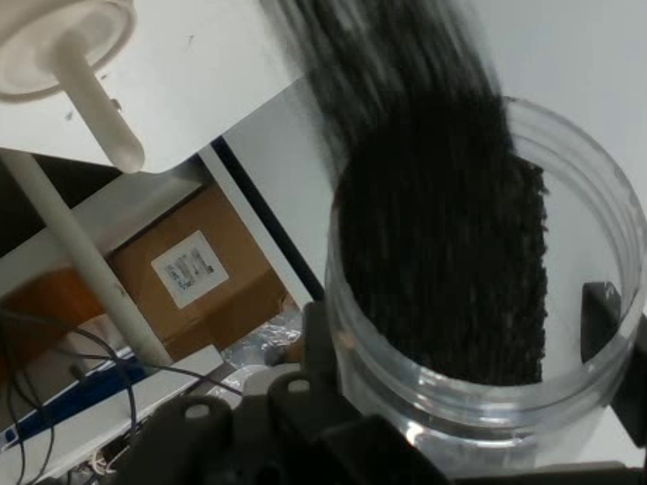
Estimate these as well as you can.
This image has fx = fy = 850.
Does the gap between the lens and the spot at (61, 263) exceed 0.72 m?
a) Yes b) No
a) Yes
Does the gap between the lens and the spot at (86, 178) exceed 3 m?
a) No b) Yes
a) No
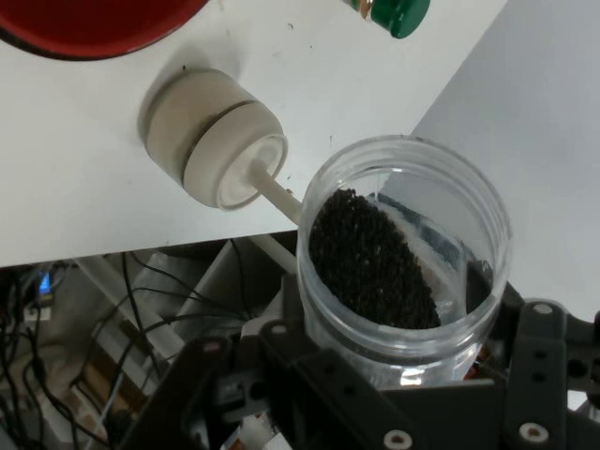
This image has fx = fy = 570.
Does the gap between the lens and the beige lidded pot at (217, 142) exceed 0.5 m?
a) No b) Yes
a) No
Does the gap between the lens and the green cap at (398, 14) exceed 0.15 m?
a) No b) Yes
b) Yes
